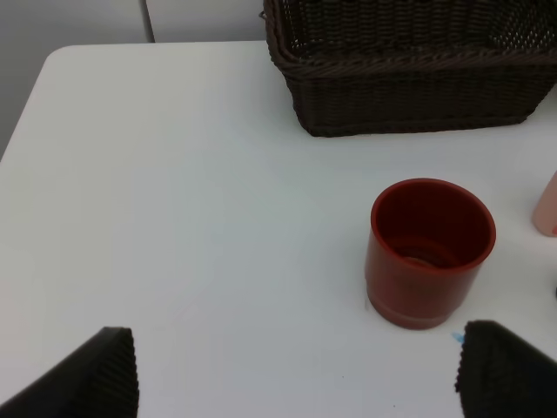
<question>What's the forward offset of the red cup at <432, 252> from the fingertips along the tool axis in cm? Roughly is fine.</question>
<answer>In the pointing direction, the distance still to close between the jaws and the red cup at <432, 252> is 29 cm.</answer>
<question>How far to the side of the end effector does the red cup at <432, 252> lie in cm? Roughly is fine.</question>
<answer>For the fingers to line up with the red cup at <432, 252>, the hand should shift 12 cm to the right.</answer>
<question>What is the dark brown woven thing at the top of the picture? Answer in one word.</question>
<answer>Basket</answer>
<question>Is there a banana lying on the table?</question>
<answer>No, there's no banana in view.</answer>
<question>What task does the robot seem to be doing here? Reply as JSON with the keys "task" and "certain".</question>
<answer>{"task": "possibly picking up an item from the white table to put in the basket", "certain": false}</answer>
